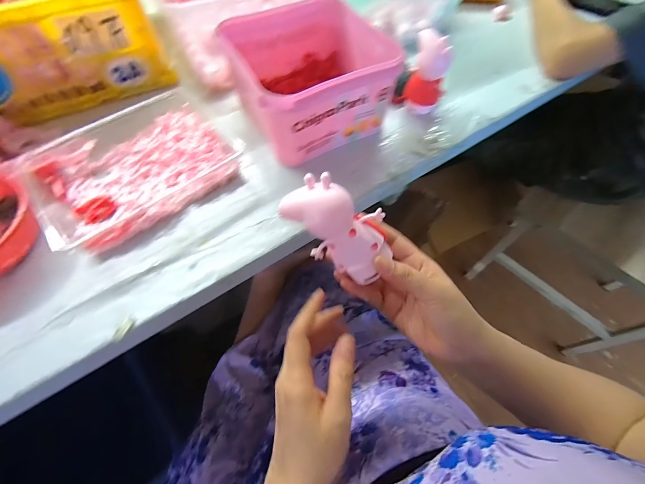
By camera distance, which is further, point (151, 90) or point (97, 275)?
point (151, 90)

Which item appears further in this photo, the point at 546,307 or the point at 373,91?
the point at 546,307

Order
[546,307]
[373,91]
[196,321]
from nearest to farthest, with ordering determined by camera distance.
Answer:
1. [373,91]
2. [196,321]
3. [546,307]

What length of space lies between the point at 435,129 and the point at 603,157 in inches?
19.93

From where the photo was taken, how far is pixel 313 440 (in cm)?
23.5

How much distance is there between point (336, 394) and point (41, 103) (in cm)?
58.5

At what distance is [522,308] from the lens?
3.496ft

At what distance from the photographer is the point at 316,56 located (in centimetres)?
49.8

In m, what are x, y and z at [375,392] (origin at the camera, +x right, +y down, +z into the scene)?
(0.067, 0.190, 0.390)

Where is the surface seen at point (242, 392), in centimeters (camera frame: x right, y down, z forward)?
(-12.3, 23.1, 47.6)

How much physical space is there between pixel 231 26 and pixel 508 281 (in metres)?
1.131

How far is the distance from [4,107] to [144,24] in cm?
23.7

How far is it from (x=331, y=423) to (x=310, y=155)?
1.031ft

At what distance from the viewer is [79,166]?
41.2 centimetres

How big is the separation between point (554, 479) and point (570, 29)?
64.4 cm

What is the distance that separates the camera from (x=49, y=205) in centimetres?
35.6

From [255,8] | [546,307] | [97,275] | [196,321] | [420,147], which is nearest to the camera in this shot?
[97,275]

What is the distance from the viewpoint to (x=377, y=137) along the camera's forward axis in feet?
1.467

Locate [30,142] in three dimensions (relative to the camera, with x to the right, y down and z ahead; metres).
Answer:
(-0.409, -0.139, 0.427)

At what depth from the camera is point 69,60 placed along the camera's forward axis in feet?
1.433

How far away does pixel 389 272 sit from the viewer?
26.0 centimetres

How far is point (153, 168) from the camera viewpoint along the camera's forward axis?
40.3 centimetres

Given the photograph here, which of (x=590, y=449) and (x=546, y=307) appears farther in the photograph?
(x=546, y=307)
